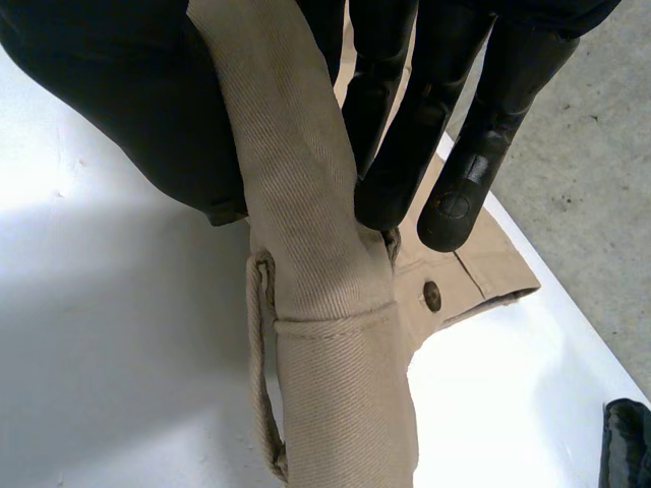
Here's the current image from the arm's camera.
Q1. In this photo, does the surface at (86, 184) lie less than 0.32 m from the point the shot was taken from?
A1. yes

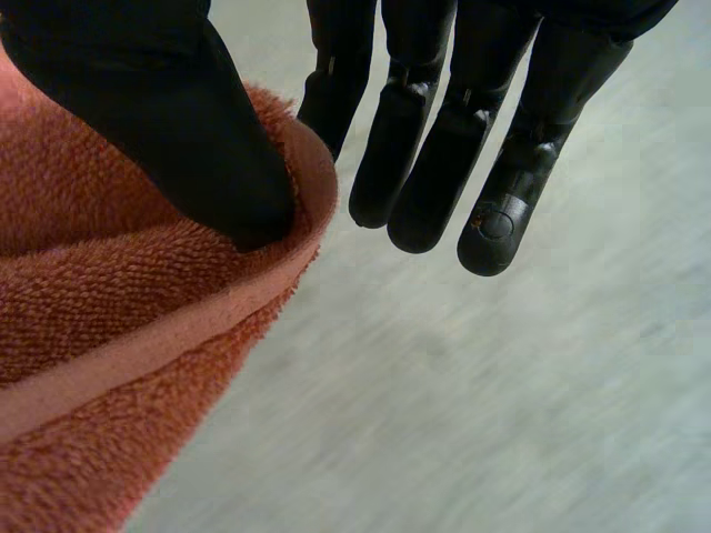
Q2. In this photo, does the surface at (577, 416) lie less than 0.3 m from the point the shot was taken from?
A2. no

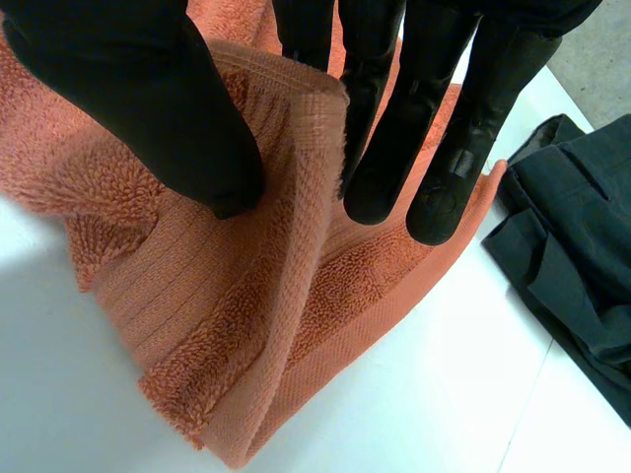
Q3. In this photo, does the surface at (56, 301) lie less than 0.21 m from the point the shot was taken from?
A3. yes

